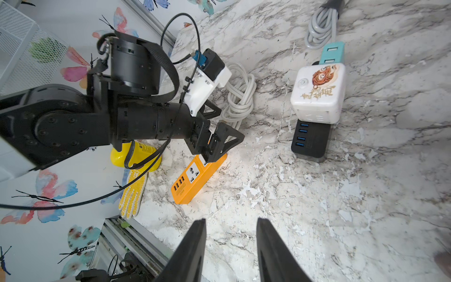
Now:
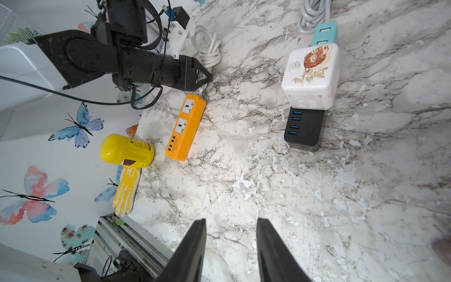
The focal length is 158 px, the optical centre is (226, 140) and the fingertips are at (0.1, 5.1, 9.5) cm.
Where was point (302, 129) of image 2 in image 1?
[309, 141]
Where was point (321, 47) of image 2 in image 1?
[329, 66]
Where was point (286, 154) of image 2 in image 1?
[293, 164]
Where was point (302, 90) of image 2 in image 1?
[310, 106]
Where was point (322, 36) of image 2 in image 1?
[329, 55]
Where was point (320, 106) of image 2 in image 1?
[327, 121]
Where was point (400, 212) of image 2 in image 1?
[404, 225]
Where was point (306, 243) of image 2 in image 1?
[312, 252]
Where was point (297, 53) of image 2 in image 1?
[306, 71]
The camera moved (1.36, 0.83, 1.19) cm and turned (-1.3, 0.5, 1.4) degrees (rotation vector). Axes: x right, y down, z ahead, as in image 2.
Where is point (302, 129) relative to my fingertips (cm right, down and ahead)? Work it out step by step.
Match in image 1: (309, 141)
Lens distortion: small
With the camera's turn undone = (309, 141) rotated by (1.3, -0.5, -1.4) degrees = (307, 135)
Shift in y = 135 - 129 = 6 px, too small to triangulate
Estimated depth ≈ 23.7 cm
Right of the camera = (x - centre x) * depth / focal length = (302 - 226) * 23.7 / 158 = 11.4 cm
Down from the camera = (y - centre y) * depth / focal length = (129 - 140) * 23.7 / 158 = -1.6 cm
Offset = (right, down, depth) - fingertips = (11.4, -1.6, 23.7) - (0.1, 5.1, 9.5) = (11.3, -6.7, 14.2) cm
Is that point where the fingertips would close? no
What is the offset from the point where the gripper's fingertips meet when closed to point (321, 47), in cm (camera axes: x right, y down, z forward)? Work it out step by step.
Match in image 1: (329, 66)
Lens distortion: small, but non-square pixels can throw off triangulation
Estimated depth ≈ 19.1 cm
Right of the camera ≈ 11.5 cm
Down from the camera ≈ -10.5 cm
Offset = (right, down, depth) - fingertips = (11.5, -10.5, 19.1) - (0.1, 5.1, 9.5) = (11.4, -15.6, 9.6) cm
Is that point where the fingertips would close? no
